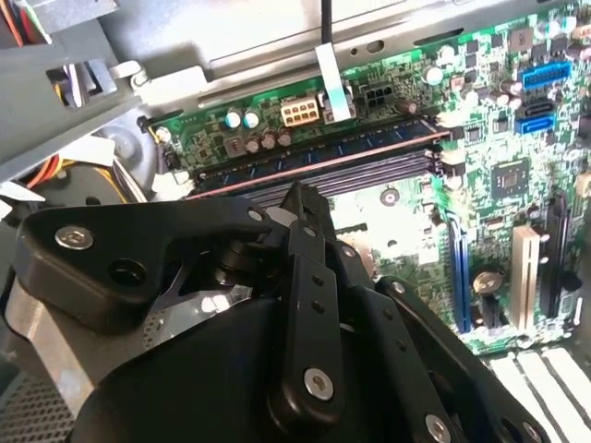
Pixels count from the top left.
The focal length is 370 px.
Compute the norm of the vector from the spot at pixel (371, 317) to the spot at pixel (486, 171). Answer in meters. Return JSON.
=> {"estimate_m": 0.168}
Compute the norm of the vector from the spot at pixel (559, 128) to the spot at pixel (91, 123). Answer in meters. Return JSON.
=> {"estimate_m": 0.239}
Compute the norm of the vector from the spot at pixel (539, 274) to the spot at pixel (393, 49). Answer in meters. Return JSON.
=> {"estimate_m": 0.179}
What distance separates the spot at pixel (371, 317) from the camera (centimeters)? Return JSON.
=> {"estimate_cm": 8.8}
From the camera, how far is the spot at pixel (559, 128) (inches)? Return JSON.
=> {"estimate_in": 8.0}
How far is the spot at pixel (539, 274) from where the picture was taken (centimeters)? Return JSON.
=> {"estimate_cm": 24.5}
